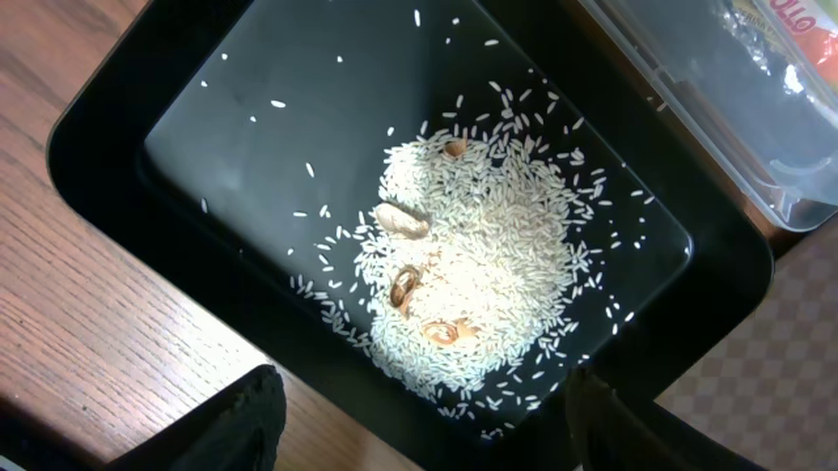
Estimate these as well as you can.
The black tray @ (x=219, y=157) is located 159 mm from the end effector's fingertips.
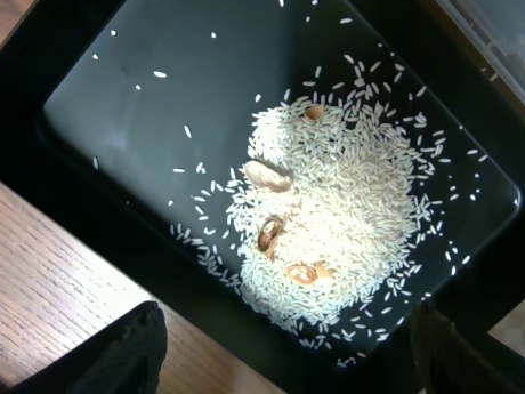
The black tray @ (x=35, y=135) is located 182 mm from the end effector's fingertips.
